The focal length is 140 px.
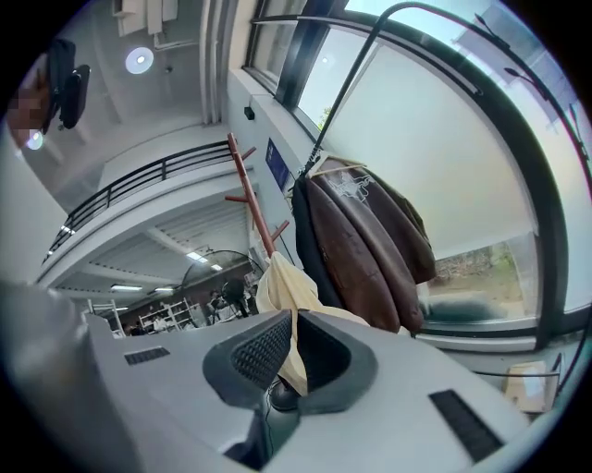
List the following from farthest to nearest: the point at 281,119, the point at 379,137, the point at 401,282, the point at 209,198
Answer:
1. the point at 209,198
2. the point at 281,119
3. the point at 379,137
4. the point at 401,282

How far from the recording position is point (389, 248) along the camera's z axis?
427 mm

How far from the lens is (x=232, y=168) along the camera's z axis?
1809mm

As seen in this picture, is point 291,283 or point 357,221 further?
point 357,221

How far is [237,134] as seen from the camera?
209.0 centimetres

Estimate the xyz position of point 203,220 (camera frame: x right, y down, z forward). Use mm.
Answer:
(-1940, -422, 2589)

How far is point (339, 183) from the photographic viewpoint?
0.55 m

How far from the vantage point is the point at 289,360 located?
27.2 cm

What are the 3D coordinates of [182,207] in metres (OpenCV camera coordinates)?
(-1.567, -0.460, 1.593)

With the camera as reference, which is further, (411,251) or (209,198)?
(209,198)

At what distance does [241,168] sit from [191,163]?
7.968ft

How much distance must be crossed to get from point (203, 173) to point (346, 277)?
7.264 ft

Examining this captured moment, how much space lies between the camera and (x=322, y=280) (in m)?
0.45

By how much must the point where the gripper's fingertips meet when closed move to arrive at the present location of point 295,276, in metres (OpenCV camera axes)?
(0.007, 0.039, 0.237)

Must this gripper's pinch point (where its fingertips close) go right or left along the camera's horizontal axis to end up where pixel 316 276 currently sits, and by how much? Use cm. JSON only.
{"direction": "right", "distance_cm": 7.9}

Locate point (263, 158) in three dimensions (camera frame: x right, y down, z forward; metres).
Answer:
(-0.374, -0.945, 1.443)

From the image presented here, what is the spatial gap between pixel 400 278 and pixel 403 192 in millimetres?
601

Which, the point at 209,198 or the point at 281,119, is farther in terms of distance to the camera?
the point at 209,198

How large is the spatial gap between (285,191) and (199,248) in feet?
11.22

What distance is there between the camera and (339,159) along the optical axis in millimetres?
651

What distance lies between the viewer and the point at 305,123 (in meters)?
1.05

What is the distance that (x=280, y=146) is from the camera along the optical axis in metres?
1.04

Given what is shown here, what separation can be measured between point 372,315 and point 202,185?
2.30 metres

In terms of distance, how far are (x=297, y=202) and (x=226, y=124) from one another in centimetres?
359.9

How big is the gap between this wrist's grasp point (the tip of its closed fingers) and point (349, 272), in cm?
35.9

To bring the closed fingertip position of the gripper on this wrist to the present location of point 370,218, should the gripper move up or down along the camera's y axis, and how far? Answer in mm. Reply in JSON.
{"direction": "up", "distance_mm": 135}

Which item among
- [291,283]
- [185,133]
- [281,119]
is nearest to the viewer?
[291,283]
